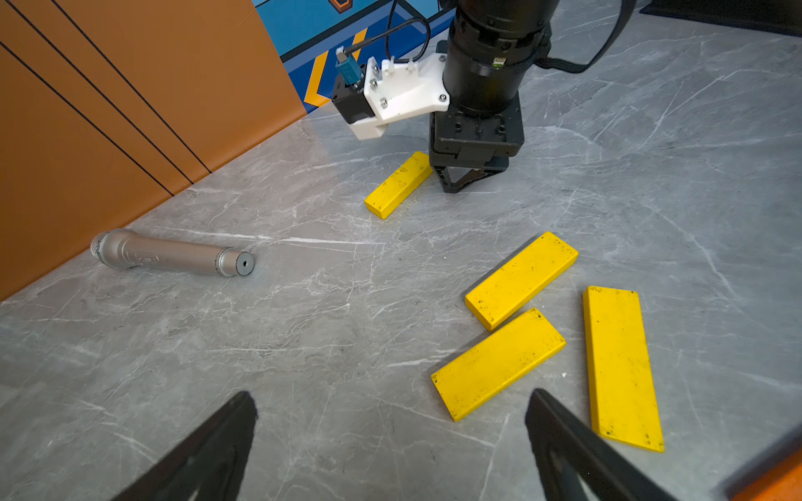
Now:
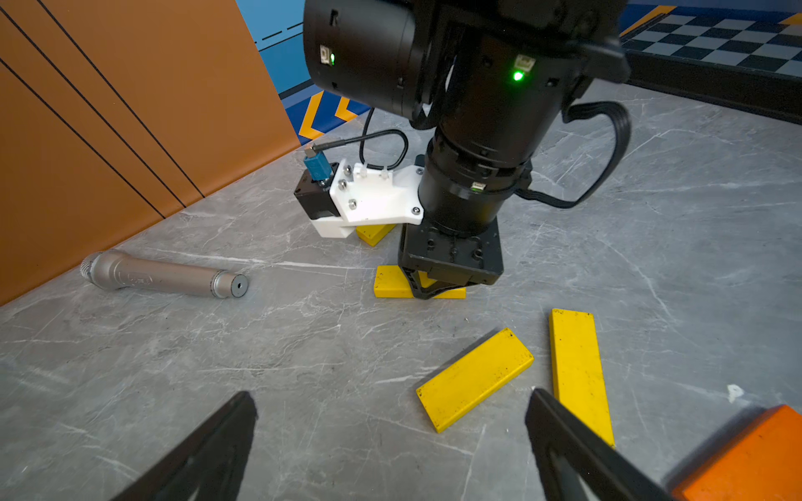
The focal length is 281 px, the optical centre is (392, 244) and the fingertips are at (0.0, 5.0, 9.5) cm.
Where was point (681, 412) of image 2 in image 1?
[746, 407]
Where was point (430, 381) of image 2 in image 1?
[446, 366]
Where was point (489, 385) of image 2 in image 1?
[513, 372]
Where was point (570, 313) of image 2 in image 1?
[610, 291]
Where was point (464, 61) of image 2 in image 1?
out of view
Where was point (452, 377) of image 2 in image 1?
[471, 362]
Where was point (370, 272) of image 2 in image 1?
[380, 247]
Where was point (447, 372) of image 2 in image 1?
[466, 356]
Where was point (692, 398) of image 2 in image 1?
[761, 390]
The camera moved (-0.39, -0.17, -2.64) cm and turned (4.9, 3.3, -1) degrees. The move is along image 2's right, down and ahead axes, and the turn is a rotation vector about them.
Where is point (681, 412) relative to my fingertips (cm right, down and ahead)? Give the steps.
In image 1: (746, 407)
Lens distortion: small
Without the rotation = (746, 407) rotated by (-4.9, -3.3, 1) degrees = (721, 434)
Shift in x = 721 - 681 = 40 px
Pixels from centre = 721 - 392 = 329 px
Depth = (focal length * move right - pixels from centre * move ahead) / shift = (281 * (-0.39) - 329 * (-2.64)) / 40 = (-109.59 - (-868.56)) / 40 = 758.97 / 40 = 19.0 cm
Right of the camera ≈ 19.6 cm
Down from the camera ≈ 10.6 cm
Offset = (right, down, depth) - fingertips = (19.6, 10.6, 19.0) - (0.0, 5.0, 9.5) = (19.6, 5.6, 9.5) cm
Between the fingers? no
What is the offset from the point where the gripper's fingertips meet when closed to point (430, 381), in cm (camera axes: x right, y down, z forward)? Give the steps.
In image 1: (446, 366)
Lens distortion: small, but non-square pixels can throw off triangulation
Estimated depth ≈ 22.1 cm
Right of the camera ≈ 2.9 cm
Down from the camera ≈ 10.1 cm
Offset = (right, down, depth) - fingertips = (2.9, 10.1, 22.1) - (0.0, 5.0, 9.5) = (2.9, 5.1, 12.6) cm
Between the fingers? no
